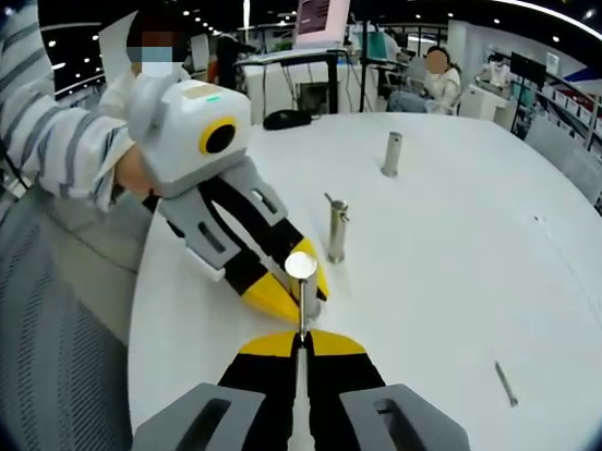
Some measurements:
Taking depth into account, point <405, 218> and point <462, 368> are 7.1 inches apart.
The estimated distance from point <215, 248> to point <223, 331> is 2.9 inches.
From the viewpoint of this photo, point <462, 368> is 4.9 inches away.
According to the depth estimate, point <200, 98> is 4.2 inches from the camera.
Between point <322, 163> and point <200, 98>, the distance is 10.4 inches.
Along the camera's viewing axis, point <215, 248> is 5.8 inches out.
